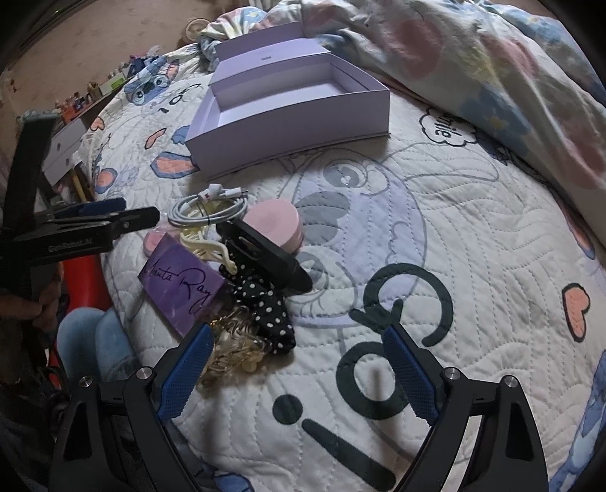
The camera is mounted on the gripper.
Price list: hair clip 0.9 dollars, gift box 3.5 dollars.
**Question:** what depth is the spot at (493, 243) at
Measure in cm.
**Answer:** Around 15.5 cm

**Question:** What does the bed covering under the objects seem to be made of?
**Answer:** quilted fabric

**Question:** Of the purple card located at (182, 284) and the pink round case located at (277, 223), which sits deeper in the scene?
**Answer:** The pink round case

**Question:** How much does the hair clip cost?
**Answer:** 0.9 dollars

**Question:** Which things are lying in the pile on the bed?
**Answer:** The pile has a coiled cable, a pink round case, a black clip, a purple card with writing, a polka-dot cloth item and a shiny gold-toned item.

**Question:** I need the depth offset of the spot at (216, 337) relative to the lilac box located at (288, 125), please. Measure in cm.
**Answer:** Around -7.7 cm

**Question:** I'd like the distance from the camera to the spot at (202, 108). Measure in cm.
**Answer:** Around 25.9 cm

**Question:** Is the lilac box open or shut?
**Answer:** open

